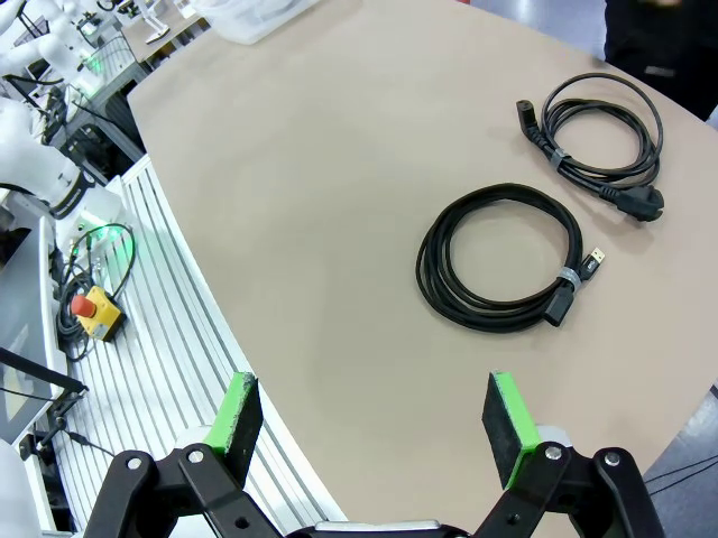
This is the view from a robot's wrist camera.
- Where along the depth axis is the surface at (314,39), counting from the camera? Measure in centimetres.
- around 65.0 cm
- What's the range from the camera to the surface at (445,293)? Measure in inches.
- around 14.1 in
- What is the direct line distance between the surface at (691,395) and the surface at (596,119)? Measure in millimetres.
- around 323 mm
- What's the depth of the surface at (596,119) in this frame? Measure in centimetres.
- around 39.9 cm
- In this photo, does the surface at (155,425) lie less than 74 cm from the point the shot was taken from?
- yes
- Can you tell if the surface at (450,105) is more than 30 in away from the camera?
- no
